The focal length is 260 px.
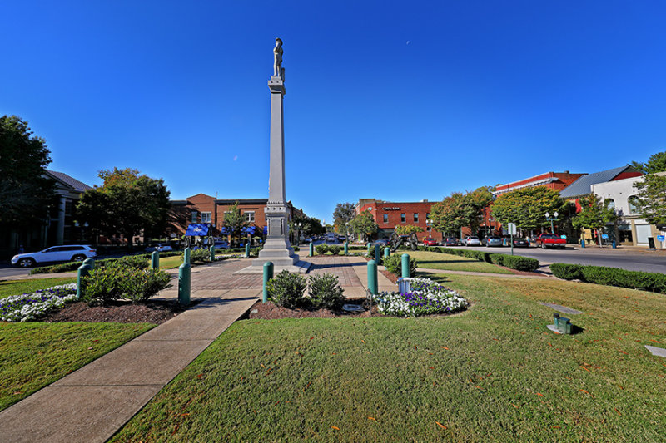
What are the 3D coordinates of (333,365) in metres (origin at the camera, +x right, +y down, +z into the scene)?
(0.01, 2.00, 3.62)

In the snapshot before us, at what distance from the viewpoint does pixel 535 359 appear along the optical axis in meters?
3.76

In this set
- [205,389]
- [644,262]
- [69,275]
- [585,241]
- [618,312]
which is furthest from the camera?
[585,241]

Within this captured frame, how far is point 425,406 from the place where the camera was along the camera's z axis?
274cm

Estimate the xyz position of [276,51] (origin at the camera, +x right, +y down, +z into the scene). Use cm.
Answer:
(-340, -1026, 1572)

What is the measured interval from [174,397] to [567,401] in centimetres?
434

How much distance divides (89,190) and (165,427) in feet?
144

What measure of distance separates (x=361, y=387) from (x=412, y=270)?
26.7 ft

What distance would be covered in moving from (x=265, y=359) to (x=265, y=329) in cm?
128

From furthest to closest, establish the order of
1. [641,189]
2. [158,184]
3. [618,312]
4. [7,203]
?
[158,184] > [641,189] > [7,203] > [618,312]

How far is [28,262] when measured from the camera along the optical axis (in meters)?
19.8

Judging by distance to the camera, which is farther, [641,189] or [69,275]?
[641,189]

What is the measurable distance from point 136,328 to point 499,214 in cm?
5324

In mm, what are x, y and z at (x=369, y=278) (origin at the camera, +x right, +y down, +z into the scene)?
(963, 1505, 6914)

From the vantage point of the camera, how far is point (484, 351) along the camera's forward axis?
13.2ft

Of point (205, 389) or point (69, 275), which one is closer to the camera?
point (205, 389)

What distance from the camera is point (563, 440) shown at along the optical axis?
2.30 meters

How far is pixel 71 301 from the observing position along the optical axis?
671 centimetres

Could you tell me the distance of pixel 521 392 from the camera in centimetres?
299

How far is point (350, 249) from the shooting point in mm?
28812

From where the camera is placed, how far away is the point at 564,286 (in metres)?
9.10

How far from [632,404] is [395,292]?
4721 millimetres
